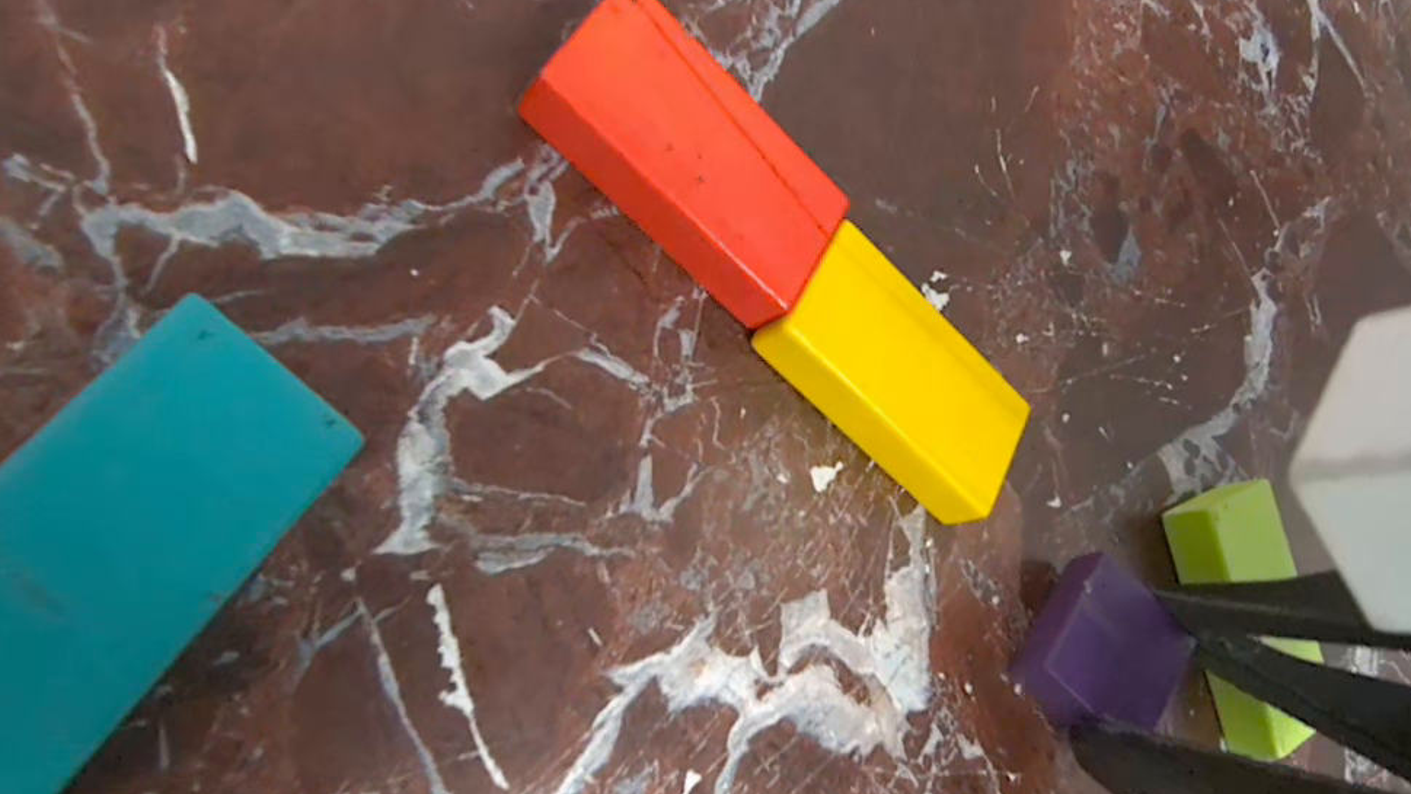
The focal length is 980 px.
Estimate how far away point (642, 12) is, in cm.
18.1
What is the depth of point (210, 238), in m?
0.148
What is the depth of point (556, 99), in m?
0.170
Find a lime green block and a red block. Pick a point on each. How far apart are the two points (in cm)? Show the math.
Lime green block: pixel (1223, 528), depth ≈ 24.6 cm
Red block: pixel (641, 109), depth ≈ 17.6 cm
Gap in the image plane ≈ 15.8 cm
Depth gap = 24.6 - 17.6 = 7.0 cm
Total distance = √(gap in the image plane² + depth gap²) = √(15.8² + 7.0²) = 17.3 cm
